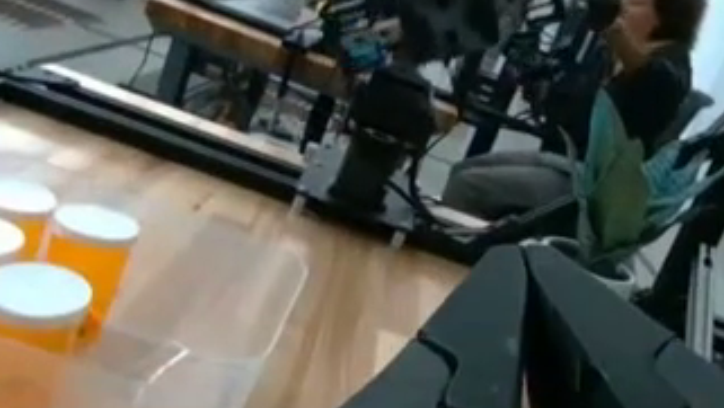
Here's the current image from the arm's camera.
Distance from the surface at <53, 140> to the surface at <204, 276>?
It's about 247 mm.
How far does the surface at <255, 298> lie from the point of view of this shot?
Roughly 549 mm.
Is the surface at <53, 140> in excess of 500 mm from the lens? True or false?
True
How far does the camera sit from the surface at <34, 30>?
It's about 4124 mm away.
